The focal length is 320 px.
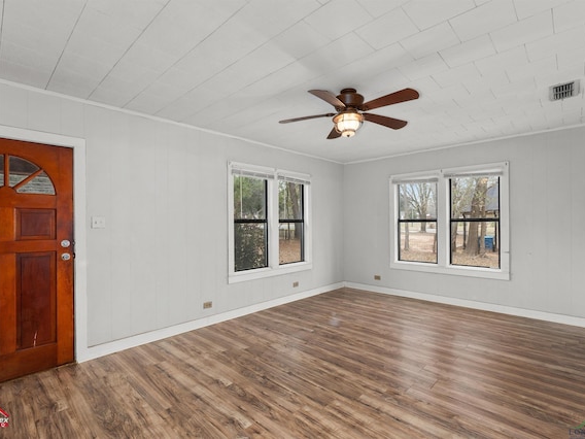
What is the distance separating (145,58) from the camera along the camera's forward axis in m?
2.36

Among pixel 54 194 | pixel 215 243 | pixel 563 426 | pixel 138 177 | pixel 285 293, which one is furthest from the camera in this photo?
pixel 285 293

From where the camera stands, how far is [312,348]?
3.40 meters

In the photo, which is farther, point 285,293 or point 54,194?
point 285,293

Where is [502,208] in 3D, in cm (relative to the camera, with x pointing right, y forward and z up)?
(311, 477, 16)

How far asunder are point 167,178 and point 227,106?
117 centimetres

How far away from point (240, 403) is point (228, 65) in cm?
260

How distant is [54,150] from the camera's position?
2.99 m

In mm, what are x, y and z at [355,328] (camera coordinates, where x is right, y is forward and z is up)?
(804, 4048, -1381)

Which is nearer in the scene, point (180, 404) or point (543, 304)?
point (180, 404)

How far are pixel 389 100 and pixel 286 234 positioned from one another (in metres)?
3.28

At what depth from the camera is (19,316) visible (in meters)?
2.77

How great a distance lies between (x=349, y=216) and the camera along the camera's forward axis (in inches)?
254

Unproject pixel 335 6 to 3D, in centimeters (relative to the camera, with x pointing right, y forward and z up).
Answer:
(24, 182, 121)

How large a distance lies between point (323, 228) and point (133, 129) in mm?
3706

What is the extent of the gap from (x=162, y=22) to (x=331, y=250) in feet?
16.3

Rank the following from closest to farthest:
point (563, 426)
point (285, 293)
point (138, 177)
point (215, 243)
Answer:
point (563, 426) < point (138, 177) < point (215, 243) < point (285, 293)

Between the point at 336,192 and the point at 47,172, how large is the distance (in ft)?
15.4

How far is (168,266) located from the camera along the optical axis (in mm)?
3792

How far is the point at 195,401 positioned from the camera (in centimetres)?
241

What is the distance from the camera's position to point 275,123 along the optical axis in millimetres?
3932

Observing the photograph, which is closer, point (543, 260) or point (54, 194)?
point (54, 194)

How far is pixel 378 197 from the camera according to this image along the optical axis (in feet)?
19.8
